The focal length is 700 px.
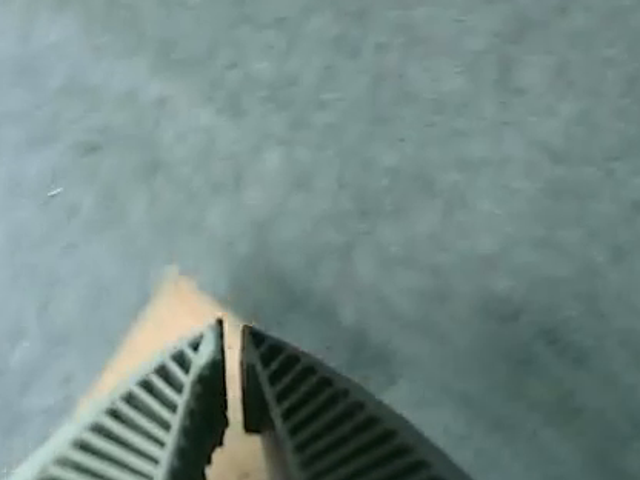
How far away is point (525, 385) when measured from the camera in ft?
0.846

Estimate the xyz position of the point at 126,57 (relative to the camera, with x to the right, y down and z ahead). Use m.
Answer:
(-0.086, -0.081, 0.305)

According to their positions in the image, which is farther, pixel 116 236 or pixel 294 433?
pixel 116 236

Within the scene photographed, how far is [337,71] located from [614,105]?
4.49 inches

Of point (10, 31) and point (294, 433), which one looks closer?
point (294, 433)

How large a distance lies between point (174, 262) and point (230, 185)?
39 mm

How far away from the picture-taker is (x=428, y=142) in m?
0.289

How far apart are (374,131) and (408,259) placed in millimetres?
57

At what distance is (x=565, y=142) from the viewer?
288 mm

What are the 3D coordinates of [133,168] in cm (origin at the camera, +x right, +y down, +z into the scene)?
(-7.8, -3.0, 28.8)

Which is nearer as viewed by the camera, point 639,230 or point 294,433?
point 294,433

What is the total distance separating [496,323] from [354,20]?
14.4 cm

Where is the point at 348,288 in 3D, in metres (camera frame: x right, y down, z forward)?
(0.011, 0.019, 0.271)

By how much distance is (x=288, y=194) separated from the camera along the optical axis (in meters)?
0.285

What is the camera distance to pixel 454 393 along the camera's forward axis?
0.256 meters

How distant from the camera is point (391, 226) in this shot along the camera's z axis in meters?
0.279

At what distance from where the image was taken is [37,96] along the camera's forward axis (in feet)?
0.987

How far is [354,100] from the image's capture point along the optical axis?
296 mm

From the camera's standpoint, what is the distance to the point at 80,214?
283mm

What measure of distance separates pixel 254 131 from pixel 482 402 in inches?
5.50

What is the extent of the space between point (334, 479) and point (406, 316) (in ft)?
0.589
